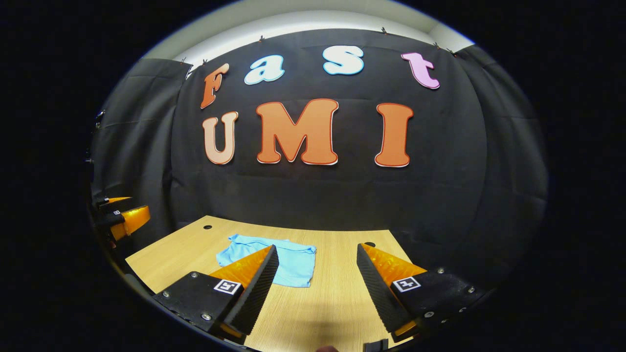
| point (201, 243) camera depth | 496 mm |
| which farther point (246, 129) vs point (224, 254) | point (246, 129) |
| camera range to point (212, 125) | 658 mm |
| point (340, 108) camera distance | 548 mm |
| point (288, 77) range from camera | 551 mm |
